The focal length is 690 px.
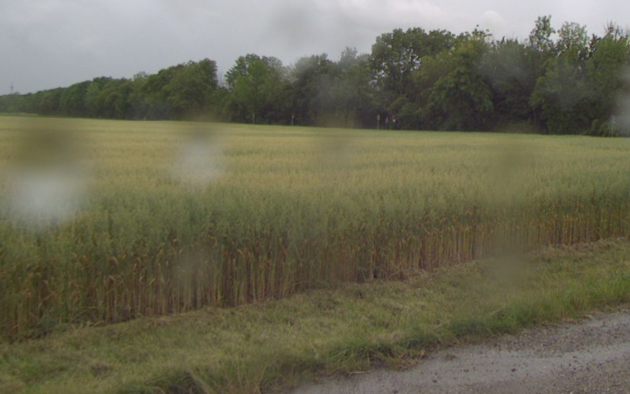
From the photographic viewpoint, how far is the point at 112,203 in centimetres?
737

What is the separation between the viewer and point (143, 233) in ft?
22.5

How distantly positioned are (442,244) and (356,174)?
2.40 meters

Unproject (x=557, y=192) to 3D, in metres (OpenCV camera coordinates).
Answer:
(3.77, -0.06, 10.42)

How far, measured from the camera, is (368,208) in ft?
27.7

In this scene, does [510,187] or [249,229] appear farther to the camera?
[510,187]

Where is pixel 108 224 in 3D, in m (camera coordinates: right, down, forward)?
(-1.99, 0.25, 6.91)

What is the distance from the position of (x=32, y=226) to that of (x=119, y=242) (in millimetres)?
753

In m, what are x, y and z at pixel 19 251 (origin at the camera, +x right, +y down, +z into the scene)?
(-2.38, 0.41, 5.82)

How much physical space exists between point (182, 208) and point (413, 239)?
120 inches

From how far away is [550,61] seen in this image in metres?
75.7

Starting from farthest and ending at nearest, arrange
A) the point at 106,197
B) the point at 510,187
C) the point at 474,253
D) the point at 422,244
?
the point at 510,187, the point at 474,253, the point at 422,244, the point at 106,197

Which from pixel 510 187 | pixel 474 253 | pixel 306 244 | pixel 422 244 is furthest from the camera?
pixel 510 187

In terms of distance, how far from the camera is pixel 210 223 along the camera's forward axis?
23.9ft

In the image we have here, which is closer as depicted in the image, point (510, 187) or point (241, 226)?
point (241, 226)

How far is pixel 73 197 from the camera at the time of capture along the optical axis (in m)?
7.26

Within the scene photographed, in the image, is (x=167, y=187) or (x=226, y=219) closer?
(x=226, y=219)

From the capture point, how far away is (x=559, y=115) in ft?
248

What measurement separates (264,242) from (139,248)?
1382 millimetres

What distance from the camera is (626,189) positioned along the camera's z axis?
37.8 feet

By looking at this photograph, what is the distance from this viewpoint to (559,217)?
10825mm

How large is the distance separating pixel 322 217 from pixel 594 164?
806 centimetres

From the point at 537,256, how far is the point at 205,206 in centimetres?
469
